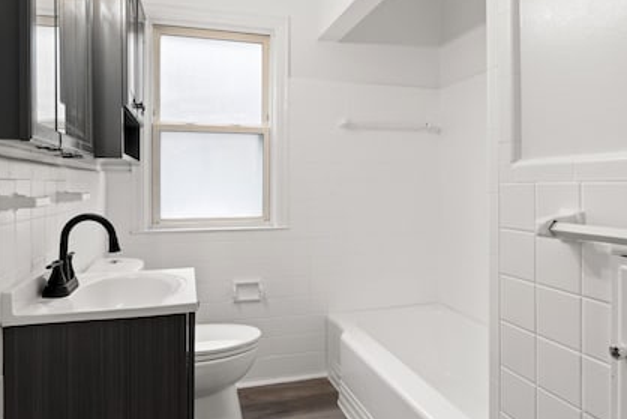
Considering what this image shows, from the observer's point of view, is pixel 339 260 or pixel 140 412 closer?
pixel 140 412

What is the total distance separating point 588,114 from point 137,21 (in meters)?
1.90

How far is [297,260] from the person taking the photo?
2688 mm

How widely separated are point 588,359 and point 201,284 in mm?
2020

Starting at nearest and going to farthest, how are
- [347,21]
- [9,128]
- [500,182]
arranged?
[9,128] < [500,182] < [347,21]

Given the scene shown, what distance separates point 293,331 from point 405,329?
68 cm

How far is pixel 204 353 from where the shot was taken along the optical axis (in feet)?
6.03

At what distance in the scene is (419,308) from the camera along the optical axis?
285 cm

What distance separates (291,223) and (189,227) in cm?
60

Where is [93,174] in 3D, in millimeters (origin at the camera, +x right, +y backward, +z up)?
(-1099, -2204, 175)

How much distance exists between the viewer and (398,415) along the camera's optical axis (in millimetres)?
1822

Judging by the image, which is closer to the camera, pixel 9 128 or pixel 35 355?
pixel 9 128

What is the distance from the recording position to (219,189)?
2.68m

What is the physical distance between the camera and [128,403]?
4.32ft

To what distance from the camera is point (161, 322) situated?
4.39 feet

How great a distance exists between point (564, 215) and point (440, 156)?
1995 millimetres

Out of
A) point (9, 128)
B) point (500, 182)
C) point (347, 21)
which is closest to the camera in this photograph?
point (9, 128)

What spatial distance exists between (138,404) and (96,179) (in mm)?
1317

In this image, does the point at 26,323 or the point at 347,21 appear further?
the point at 347,21

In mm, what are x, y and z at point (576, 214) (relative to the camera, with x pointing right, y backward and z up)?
(544, -932, -8)

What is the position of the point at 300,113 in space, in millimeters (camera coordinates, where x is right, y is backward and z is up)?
(-77, -2647, 578)

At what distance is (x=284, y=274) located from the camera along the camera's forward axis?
2668mm

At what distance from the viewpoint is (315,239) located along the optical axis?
8.89 feet
